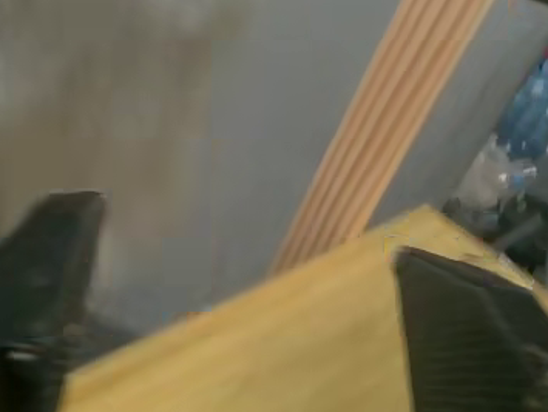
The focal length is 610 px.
Need to know if the spot at (x=425, y=25) is further from the camera than the spot at (x=511, y=300).
yes
Now determine: the spot at (x=45, y=392) or the spot at (x=179, y=351), which is farther from the camera?
The spot at (x=179, y=351) lies farther out.
The spot at (x=324, y=369): how much farther than the spot at (x=541, y=355)? I need it in centimeters. No need to be exact.
About 27 centimeters further away.
what is distance of the spot at (x=422, y=28) to the camera
I need it in centimeters. No need to be exact.
36 centimeters.
Using depth, how far is the spot at (x=425, y=25) from the spot at (x=179, y=351)? I need it in centimeters. No need to be exact.
About 23 centimeters, straight-line.
Using depth, how far is the spot at (x=422, y=28) from the spot at (x=45, y=392)? I need it in centimeters. No need to be exact.
That's roughly 34 centimeters.
